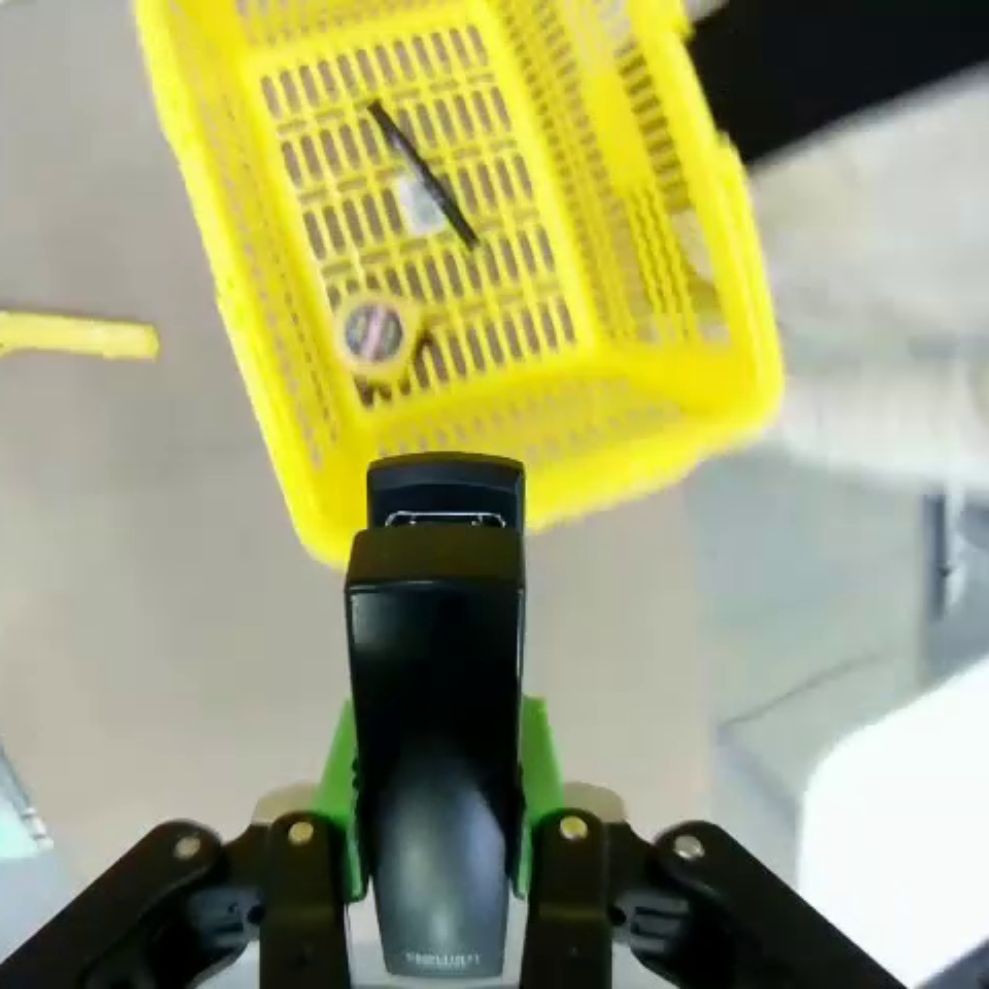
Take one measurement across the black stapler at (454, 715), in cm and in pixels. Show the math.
Real size ~ 2.8 cm
Opposite edges: (355, 715), (520, 715)
Apparent size = 520 - 355 = 165 px
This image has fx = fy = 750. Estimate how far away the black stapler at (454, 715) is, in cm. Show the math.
Distance = focal length * real size / apparent size = 750 * 2.8 / 165 = 12.7 cm
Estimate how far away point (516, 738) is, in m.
0.12
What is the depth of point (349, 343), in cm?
48.0
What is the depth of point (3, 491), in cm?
49.8
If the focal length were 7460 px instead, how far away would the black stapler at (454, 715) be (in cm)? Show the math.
Distance = focal length * real size / apparent size = 7460 * 2.8 / 165 = 126.6 cm
